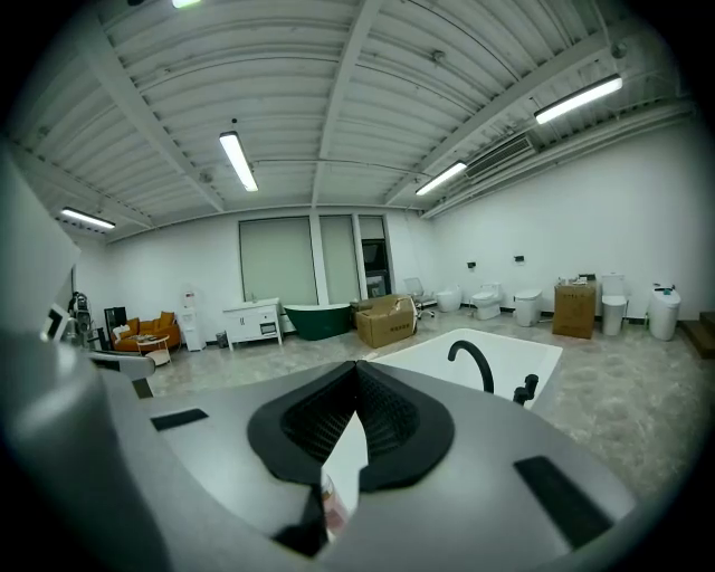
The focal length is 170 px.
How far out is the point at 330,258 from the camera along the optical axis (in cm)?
369.0

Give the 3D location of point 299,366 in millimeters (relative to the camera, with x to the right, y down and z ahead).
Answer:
(-743, 1024, 1931)

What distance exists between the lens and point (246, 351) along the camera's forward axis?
2.484m

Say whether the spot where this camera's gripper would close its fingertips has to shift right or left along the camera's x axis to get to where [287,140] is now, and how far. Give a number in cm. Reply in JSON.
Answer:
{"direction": "left", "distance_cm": 89.0}

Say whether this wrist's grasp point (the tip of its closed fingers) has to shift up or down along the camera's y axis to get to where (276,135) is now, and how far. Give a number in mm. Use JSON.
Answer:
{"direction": "up", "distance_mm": 1849}

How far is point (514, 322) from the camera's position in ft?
7.242

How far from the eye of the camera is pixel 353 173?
2650 millimetres

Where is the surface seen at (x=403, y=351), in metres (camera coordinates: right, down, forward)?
(0.270, 0.403, 0.972)

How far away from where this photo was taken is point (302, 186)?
2.813m

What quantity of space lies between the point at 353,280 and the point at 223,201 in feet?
10.541

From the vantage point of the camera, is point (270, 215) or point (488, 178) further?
point (270, 215)

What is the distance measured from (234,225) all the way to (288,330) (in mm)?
2493

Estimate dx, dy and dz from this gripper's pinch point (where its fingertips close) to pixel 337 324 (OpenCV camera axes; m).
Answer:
(-0.388, 0.671, 2.933)

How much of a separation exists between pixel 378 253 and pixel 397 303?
1959mm

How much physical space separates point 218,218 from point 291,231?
1639mm

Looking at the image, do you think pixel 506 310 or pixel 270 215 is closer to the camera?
pixel 506 310

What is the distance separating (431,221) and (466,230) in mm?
1176

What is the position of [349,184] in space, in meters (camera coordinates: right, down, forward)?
(-0.202, -1.955, 3.014)

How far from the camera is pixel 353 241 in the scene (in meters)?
3.872

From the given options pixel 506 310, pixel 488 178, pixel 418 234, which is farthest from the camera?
pixel 418 234

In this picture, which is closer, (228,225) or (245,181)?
(245,181)

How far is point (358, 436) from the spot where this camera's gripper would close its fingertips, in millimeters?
980

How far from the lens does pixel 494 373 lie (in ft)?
2.623

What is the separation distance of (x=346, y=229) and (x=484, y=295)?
319.0 centimetres

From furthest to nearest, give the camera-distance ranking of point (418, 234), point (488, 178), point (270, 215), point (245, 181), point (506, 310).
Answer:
1. point (418, 234)
2. point (270, 215)
3. point (506, 310)
4. point (488, 178)
5. point (245, 181)

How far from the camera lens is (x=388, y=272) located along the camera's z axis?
419.0cm

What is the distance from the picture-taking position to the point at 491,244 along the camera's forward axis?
2902 millimetres
